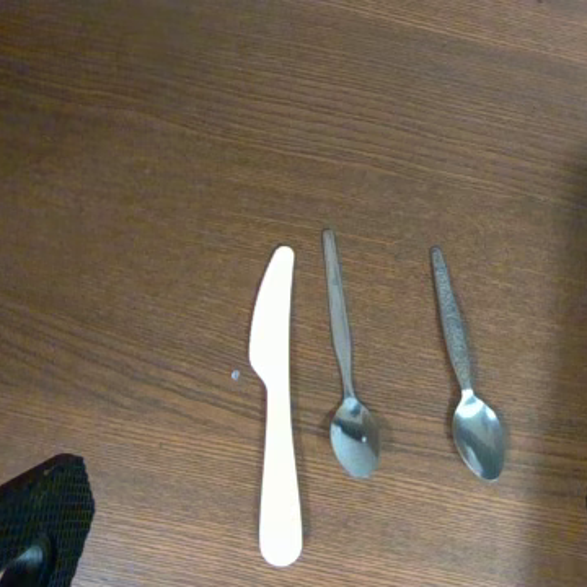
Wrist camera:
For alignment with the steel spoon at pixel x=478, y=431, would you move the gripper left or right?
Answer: The answer is right.
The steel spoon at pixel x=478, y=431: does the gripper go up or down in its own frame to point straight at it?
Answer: In gripper coordinates, pointing straight at the steel spoon at pixel x=478, y=431 requires the gripper to move down.
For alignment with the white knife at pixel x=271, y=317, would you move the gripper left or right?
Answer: The answer is left.
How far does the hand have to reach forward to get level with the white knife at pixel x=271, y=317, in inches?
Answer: 8 in from the fingertips.
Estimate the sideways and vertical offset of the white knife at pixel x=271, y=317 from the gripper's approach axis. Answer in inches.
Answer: The gripper should go 2 in left and 3 in down.
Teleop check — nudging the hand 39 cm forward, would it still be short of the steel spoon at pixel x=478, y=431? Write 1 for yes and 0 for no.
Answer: 0
